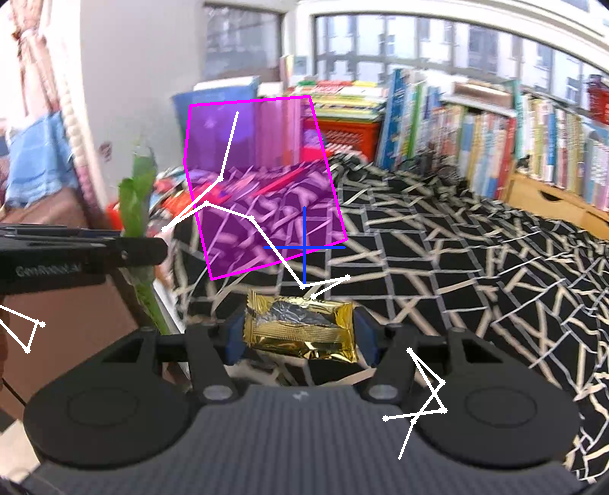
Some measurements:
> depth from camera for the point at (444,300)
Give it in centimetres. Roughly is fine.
~35 centimeters
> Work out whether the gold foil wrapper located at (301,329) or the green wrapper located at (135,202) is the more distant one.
the green wrapper
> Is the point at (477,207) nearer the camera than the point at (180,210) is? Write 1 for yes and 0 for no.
0
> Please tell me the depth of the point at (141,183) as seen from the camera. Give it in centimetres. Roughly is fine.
~15 centimeters
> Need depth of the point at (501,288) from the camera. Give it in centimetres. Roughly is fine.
~36 centimeters
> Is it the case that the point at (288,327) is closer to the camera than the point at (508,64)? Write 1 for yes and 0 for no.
1
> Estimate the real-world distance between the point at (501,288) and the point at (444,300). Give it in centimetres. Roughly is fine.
~12 centimeters
